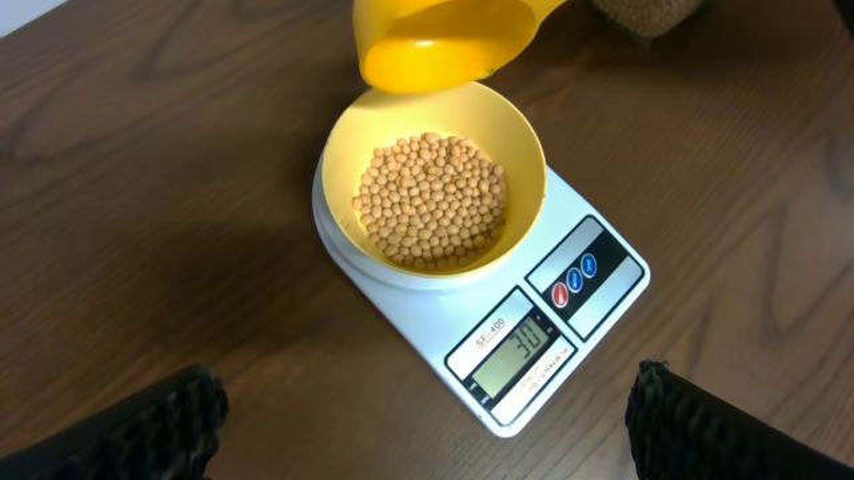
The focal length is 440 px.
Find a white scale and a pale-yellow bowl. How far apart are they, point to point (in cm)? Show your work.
White scale: at (505, 327), depth ≈ 26.9 cm
Pale-yellow bowl: at (467, 112), depth ≈ 26.6 cm
Gap in the image plane ≈ 13.4 cm
Depth gap = 26.9 - 26.6 = 0.3 cm
Distance = √(gap in the image plane² + depth gap²) = √(13.4² + 0.3²) = 13.4 cm
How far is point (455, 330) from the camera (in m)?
0.264
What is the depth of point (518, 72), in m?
0.357
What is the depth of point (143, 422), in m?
0.073
